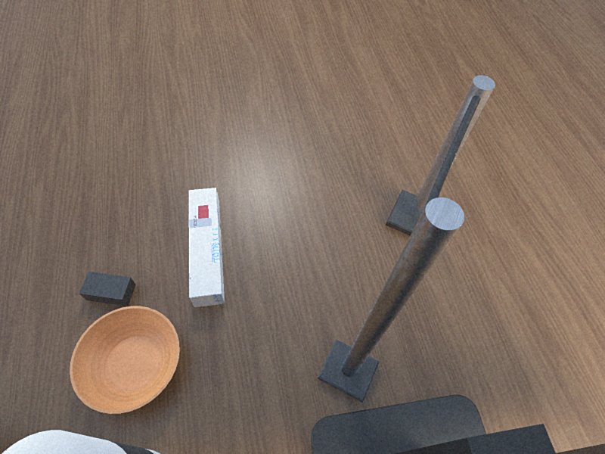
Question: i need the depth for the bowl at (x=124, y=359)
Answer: about 21.9 inches

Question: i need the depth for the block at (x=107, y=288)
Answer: about 23.0 inches

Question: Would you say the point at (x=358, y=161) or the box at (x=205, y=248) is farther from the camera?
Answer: the point at (x=358, y=161)

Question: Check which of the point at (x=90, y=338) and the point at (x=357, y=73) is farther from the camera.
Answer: the point at (x=357, y=73)

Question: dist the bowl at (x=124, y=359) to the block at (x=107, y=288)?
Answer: about 4.0 inches

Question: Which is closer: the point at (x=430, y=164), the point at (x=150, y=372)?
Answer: the point at (x=150, y=372)

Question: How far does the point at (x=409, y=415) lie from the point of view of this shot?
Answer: about 20.9 inches

